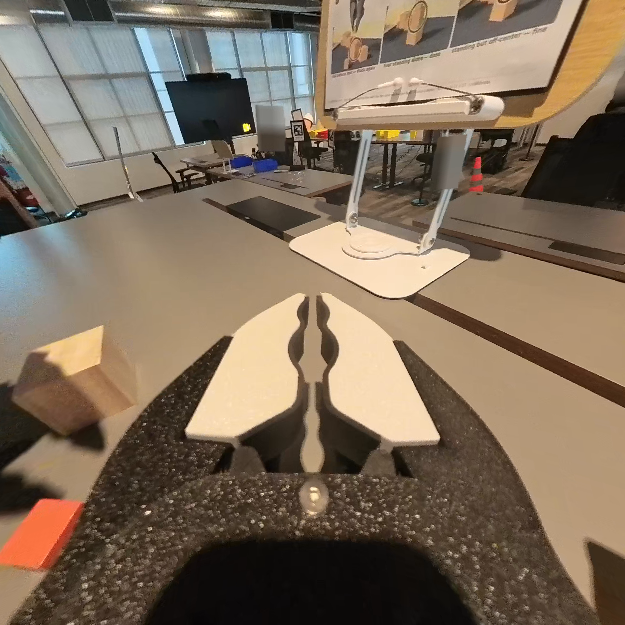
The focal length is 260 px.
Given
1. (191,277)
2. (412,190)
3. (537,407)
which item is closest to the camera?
(537,407)

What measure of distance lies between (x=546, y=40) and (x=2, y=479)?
1.666 feet

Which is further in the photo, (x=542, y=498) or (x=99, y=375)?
(x=99, y=375)

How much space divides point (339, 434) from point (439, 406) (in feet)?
0.09

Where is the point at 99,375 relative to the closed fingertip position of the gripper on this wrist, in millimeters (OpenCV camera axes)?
(-149, 55, 41)

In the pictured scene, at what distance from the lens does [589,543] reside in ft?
0.41

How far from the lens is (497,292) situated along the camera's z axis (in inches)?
11.09

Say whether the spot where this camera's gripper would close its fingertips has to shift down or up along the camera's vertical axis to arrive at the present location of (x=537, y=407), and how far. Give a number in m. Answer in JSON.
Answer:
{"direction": "down", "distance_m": 0.076}

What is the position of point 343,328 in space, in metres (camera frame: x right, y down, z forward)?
(0.012, 0.006, 0.098)

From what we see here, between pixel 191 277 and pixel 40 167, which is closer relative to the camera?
pixel 191 277

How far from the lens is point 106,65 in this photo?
15.705ft

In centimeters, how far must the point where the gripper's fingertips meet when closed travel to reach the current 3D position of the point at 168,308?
24.6

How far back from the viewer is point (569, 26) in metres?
0.19

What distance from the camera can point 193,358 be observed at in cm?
24.8

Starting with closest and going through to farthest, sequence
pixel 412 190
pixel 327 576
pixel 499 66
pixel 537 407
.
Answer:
pixel 327 576 → pixel 537 407 → pixel 499 66 → pixel 412 190

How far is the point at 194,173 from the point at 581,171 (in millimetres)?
4761

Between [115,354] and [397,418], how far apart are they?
0.24m

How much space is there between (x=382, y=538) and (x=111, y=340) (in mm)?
251

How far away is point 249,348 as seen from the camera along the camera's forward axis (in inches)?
3.48

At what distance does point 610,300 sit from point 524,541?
33.3cm

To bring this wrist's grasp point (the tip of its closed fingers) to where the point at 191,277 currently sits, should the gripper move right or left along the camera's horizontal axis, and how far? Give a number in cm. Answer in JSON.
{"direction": "left", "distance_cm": 17.2}

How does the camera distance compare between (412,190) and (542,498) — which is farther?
(412,190)

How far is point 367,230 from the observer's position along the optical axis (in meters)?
0.42

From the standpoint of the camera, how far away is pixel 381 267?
338 mm

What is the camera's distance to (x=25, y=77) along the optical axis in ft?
13.94

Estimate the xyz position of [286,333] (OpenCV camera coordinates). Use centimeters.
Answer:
(-1.0, 0.8, 9.5)

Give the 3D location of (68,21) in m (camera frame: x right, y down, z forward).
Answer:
(-3.859, -4.599, 4.141)
